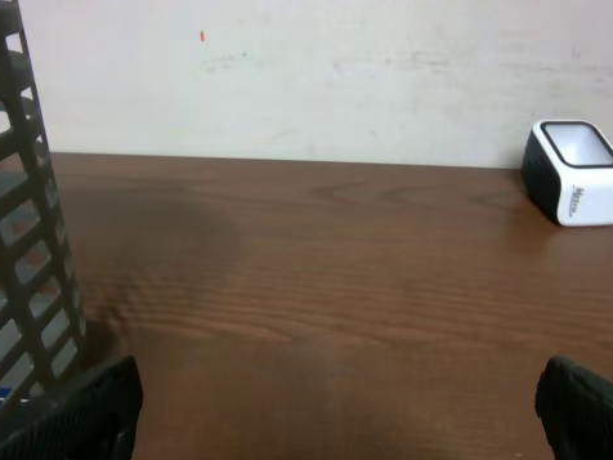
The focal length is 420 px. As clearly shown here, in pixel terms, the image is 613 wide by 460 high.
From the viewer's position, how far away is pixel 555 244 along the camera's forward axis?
1.392ft

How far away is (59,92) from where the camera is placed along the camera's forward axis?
2.006 feet

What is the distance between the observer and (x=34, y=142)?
0.670 feet

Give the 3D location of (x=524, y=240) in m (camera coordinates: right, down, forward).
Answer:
(0.235, 0.011, 0.433)

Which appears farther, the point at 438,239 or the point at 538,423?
the point at 438,239

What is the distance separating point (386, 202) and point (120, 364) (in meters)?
0.445

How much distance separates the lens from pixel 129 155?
25.42 inches

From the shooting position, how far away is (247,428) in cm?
26.4

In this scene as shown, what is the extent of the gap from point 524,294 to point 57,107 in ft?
2.152

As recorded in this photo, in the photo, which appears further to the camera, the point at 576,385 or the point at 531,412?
the point at 531,412

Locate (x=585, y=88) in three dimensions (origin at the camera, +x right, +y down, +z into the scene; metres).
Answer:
(0.367, -0.187, 0.522)

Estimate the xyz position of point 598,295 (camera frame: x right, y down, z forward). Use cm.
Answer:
(26.2, 5.9, 35.5)

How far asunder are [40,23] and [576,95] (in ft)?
2.333

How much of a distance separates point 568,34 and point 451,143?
0.626 ft

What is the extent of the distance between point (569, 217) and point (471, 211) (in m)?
0.105

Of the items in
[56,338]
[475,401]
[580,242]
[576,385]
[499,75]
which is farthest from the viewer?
[499,75]

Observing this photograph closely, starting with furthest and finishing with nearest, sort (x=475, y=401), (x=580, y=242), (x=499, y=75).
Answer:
(x=499, y=75) → (x=580, y=242) → (x=475, y=401)

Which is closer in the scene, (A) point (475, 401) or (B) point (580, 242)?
(A) point (475, 401)

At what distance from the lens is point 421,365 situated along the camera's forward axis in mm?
300

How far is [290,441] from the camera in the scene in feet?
0.838

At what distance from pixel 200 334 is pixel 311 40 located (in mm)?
389

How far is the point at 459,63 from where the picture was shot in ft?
1.723

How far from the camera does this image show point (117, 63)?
580 mm
